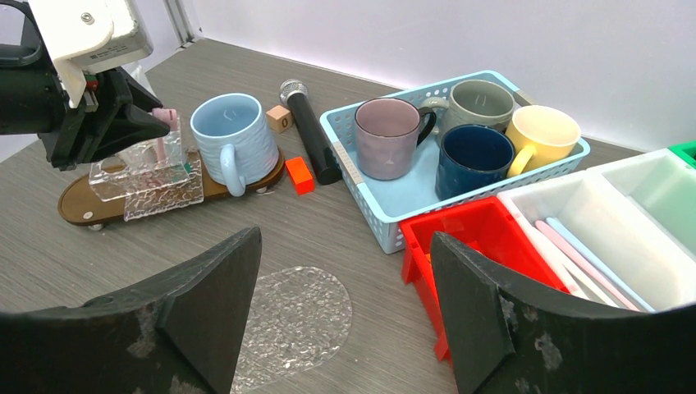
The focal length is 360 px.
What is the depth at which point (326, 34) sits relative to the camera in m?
0.70

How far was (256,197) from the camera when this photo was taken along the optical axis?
508mm

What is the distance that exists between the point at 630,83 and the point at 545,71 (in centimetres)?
11.6

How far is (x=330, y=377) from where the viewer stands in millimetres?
353

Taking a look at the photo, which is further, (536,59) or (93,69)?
(536,59)

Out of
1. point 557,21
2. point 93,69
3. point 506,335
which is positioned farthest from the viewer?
point 557,21

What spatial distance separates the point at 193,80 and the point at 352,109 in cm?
39.8

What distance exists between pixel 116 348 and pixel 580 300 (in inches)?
3.60

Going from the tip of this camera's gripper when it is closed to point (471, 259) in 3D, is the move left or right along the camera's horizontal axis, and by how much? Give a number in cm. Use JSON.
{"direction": "right", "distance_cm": 4.0}

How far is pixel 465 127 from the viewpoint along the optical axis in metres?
0.46

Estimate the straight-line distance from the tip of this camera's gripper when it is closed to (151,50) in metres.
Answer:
0.18

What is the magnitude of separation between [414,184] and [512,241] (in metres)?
0.17

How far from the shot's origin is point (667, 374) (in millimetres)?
43

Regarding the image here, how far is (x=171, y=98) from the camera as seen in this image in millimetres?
672

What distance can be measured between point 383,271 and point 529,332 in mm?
366

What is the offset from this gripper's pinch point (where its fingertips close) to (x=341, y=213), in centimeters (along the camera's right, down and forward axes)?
(-0.9, 0.3, 33.8)

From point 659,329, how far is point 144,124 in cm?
34.5

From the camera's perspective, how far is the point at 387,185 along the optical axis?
20.26 inches

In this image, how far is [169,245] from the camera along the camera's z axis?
45.9cm

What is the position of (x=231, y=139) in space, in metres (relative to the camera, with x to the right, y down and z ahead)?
(-0.143, -0.070, 0.426)

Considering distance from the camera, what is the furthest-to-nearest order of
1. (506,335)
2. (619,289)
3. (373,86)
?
1. (373,86)
2. (619,289)
3. (506,335)

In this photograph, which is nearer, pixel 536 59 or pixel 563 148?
pixel 563 148

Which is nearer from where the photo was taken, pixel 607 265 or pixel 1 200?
pixel 607 265

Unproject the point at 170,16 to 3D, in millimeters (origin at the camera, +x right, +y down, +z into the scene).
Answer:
(-422, -428, 825)

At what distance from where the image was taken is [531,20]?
1.720ft

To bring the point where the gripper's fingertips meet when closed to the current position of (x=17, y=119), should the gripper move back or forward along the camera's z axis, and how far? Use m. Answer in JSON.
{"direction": "forward", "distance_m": 0.073}

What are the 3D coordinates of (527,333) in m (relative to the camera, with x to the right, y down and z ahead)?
(0.035, 0.027, 0.069)
